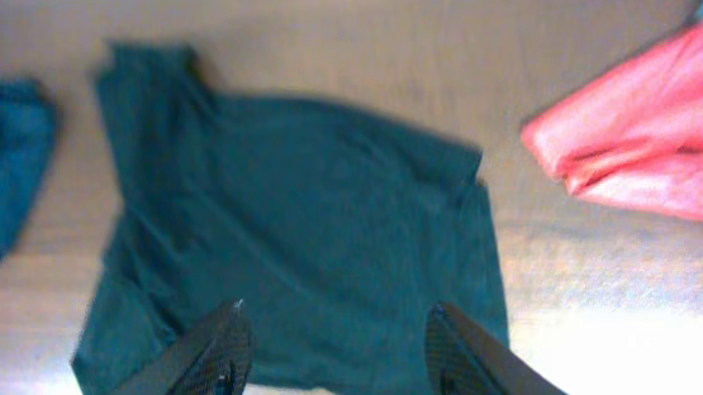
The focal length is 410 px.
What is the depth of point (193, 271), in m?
0.47
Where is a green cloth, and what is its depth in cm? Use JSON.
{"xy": [307, 208], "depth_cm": 44.4}
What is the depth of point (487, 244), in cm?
38.8
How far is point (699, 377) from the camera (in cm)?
32.8
